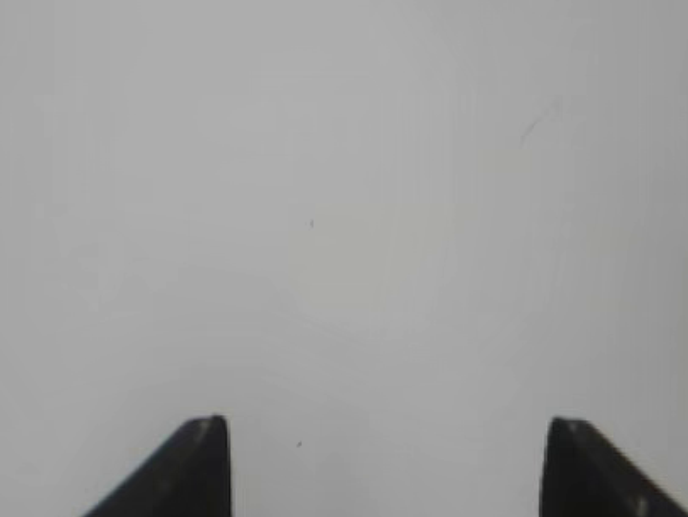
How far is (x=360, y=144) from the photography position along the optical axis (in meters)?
0.484

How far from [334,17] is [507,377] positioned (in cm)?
29.7

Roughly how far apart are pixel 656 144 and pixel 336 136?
0.625 feet

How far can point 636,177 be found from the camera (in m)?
0.473

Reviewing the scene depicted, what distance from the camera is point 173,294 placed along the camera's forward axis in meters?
0.409

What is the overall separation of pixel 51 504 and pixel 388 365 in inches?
6.02

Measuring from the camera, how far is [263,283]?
0.414 m

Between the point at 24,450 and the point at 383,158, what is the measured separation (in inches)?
9.52

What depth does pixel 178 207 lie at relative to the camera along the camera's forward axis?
0.447 metres

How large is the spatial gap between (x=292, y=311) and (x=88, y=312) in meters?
0.096

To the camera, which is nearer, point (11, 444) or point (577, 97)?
point (11, 444)

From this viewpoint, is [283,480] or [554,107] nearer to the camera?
[283,480]

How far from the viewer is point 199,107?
501 millimetres

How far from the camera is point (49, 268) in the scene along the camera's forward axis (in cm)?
41.6

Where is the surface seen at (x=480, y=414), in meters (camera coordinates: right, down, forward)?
(0.061, 0.069, 0.369)

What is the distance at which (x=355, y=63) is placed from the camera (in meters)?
0.535

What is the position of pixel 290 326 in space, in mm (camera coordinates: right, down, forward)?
(-25, 32, 398)

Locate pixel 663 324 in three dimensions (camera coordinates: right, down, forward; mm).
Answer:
(157, 32, 405)

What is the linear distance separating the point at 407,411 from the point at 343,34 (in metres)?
0.287

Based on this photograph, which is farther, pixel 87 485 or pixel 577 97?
pixel 577 97

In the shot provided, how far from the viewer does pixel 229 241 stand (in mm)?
432
